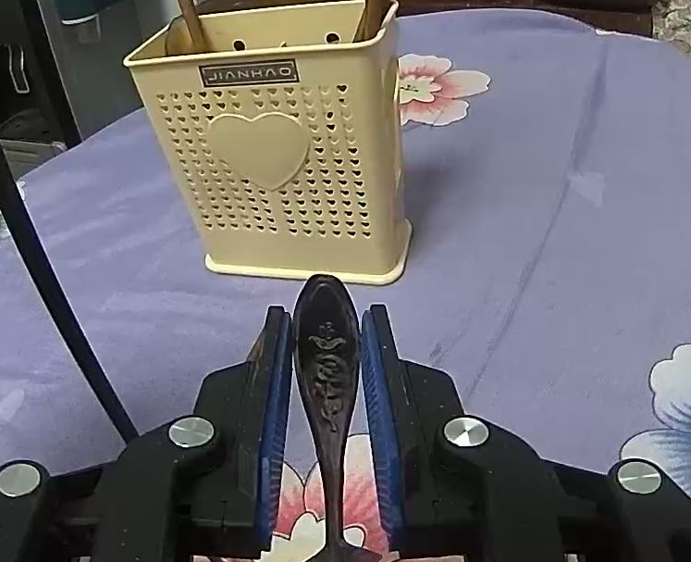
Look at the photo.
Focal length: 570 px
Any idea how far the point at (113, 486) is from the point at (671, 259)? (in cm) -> Roughly 34.4 cm.
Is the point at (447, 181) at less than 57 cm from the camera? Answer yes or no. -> yes
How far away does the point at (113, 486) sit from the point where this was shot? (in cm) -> Looks like 7.0 cm.
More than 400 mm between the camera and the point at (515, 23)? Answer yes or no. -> yes
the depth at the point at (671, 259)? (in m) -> About 0.318 m.
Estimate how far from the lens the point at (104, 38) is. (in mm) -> About 945 mm from the camera.
